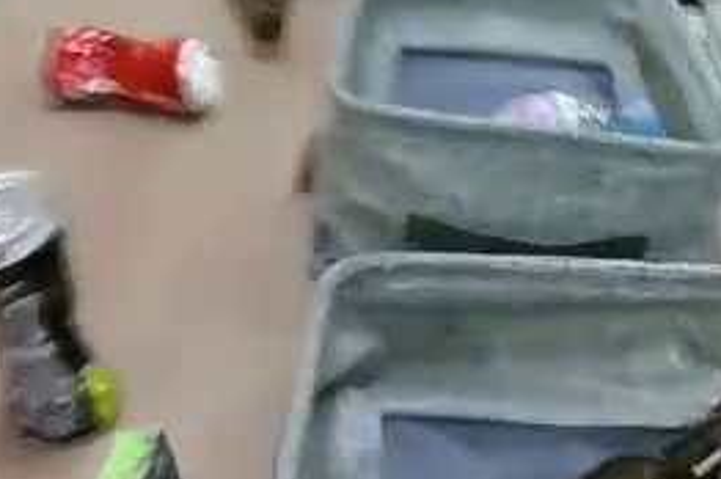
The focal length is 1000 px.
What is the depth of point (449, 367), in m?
0.474
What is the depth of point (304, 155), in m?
0.625
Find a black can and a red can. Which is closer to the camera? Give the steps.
Black can: pixel (31, 304), depth ≈ 39.2 cm
Red can: pixel (127, 67), depth ≈ 66.9 cm
Compare the depths: 39.2 < 66.9
Closer to the camera: black can
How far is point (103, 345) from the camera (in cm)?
49.7
